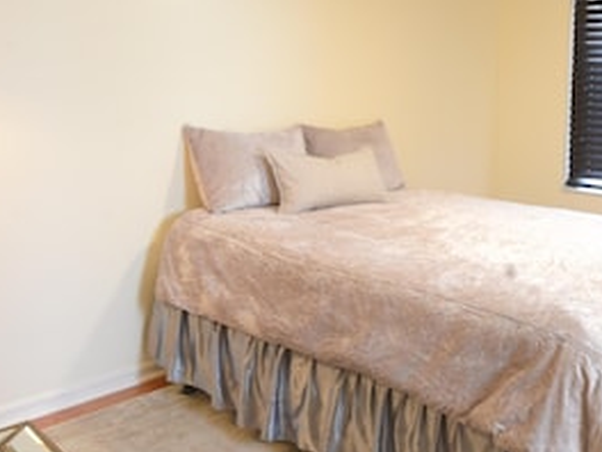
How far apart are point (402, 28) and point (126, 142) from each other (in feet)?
5.87

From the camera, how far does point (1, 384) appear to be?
2.90 meters

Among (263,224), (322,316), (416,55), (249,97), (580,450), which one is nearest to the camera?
(580,450)

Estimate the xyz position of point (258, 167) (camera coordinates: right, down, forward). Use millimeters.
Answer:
(-170, -271, 3143)

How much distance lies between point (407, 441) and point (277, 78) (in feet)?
6.52

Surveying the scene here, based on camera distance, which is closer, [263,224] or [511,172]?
[263,224]

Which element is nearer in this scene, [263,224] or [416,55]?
[263,224]

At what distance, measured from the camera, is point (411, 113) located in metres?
4.08

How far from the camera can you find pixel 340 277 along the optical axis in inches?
89.4

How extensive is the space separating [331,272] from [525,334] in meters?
0.76

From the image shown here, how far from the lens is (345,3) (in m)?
3.64

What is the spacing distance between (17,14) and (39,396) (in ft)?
4.77

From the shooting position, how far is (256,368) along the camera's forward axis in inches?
105

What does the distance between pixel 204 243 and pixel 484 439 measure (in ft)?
4.70

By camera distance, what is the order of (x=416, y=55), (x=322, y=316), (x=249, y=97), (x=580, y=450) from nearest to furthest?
(x=580, y=450), (x=322, y=316), (x=249, y=97), (x=416, y=55)

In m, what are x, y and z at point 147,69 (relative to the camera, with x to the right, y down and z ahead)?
(-0.63, -0.68, 3.03)

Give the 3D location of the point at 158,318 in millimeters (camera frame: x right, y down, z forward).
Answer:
(-567, 373, 3130)

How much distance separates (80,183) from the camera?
2.96m

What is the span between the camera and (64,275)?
299cm

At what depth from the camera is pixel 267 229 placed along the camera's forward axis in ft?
8.93

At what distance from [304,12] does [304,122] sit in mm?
568

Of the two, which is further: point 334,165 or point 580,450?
point 334,165

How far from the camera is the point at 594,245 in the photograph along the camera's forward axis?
2.30 m
